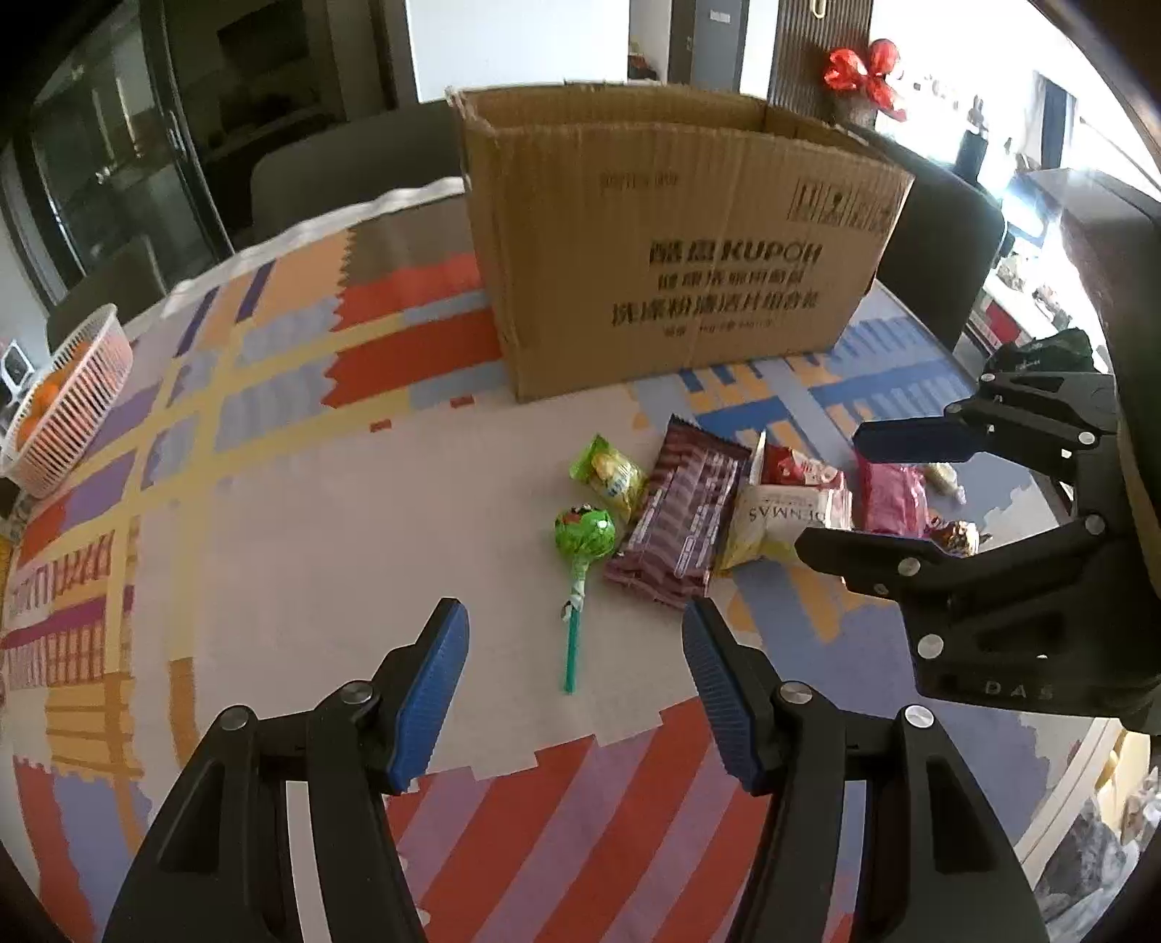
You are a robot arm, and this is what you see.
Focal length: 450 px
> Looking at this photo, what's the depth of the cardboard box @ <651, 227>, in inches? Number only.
6.4
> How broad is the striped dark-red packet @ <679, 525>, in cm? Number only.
4.1
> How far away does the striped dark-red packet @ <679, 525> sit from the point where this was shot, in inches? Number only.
7.6
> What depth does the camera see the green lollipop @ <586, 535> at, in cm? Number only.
18.0
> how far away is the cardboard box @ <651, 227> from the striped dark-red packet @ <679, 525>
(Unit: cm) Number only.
13.1
